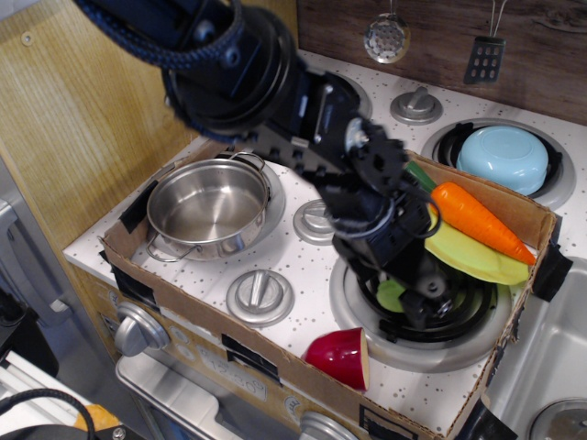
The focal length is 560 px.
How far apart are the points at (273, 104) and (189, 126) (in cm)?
5.3
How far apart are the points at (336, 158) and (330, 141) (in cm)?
1.0
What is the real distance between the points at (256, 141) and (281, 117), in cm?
2.2
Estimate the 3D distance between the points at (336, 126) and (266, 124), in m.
0.041
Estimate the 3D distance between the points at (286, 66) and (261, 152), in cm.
6.6
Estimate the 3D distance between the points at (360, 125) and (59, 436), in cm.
20.5
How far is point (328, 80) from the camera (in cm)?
23.2
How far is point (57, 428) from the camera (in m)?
0.270
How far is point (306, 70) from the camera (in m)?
0.226
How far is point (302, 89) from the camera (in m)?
0.221
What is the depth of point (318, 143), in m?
0.227
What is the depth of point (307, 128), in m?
0.230
